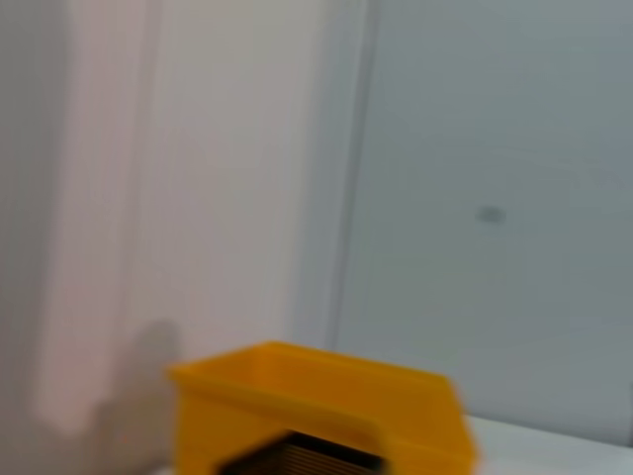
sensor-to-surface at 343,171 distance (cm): 84.3
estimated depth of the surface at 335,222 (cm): 85.0
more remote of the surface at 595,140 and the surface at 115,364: surface at 595,140
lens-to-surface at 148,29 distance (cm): 50.3
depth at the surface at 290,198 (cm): 74.3
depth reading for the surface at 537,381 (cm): 76.1
